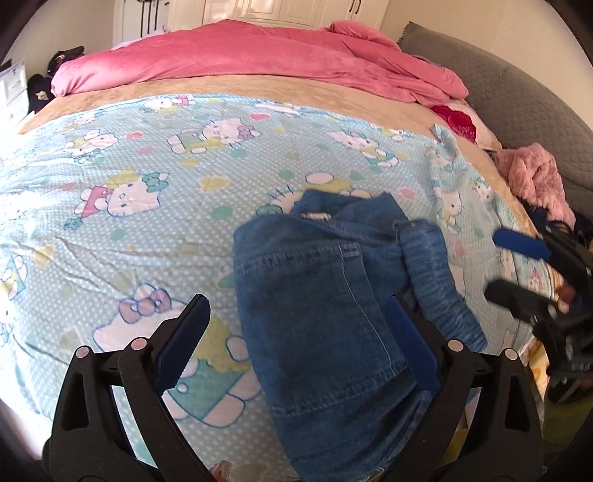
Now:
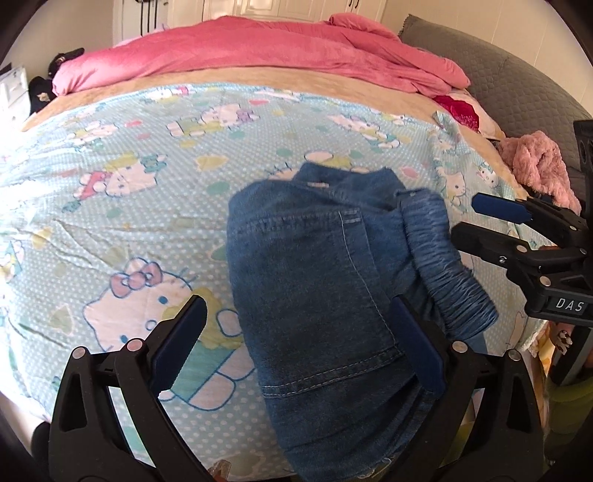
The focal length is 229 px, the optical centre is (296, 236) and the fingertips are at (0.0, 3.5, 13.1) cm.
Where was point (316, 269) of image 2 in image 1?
[318, 301]
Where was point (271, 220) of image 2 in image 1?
[276, 256]
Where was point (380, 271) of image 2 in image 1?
[379, 300]
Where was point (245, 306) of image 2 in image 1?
[254, 338]
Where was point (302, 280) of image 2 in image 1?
[304, 313]
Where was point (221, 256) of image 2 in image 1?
[227, 284]
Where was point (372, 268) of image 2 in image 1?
[370, 297]
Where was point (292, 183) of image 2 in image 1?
[296, 216]
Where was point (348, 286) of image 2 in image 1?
[347, 315]
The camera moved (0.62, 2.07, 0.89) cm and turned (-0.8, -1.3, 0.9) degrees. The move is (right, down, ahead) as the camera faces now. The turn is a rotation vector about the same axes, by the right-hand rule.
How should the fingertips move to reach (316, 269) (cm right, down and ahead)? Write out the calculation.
Match in image 1: (318, 301)
Lens distortion: too large to triangulate
Depth: about 12.8 cm
Right of the camera = (x - centre x) * depth / focal length = (316 - 296) * 12.8 / 229 = 1.1 cm
Down from the camera = (y - centre y) * depth / focal length = (269 - 236) * 12.8 / 229 = 1.8 cm
From the fingertips = (right, down, depth) - fingertips = (1.1, 1.8, 12.8) - (0.0, 3.5, 13.1) = (1.1, -1.7, -0.3) cm
If I closed now, would that point be between the fingertips? maybe
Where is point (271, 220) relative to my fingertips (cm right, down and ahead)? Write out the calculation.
Match in image 1: (276, 256)
Lens distortion: small
With the camera's turn undone = (276, 256) rotated by (0.8, 1.3, -0.9) degrees = (282, 253)
Parallax in y = 253 - 220 = 33 px
Pixels from centre = 253 - 236 = 17 px
Depth = (focal length * move down - pixels from centre * move ahead) / parallax = (229 * 2.07 - 17 * 0.89) / 33 = (474.03 - 15.13) / 33 = 458.9 / 33 = 13.9 cm
Right of the camera = (x - centre x) * depth / focal length = (271 - 296) * 13.9 / 229 = -1.5 cm
Down from the camera = (y - centre y) * depth / focal length = (220 - 236) * 13.9 / 229 = -1.0 cm
From the fingertips = (right, down, depth) - fingertips = (-1.5, -1.0, 13.9) - (0.0, 3.5, 13.1) = (-1.5, -4.5, 0.8) cm
If I closed now, would that point be between the fingertips? no
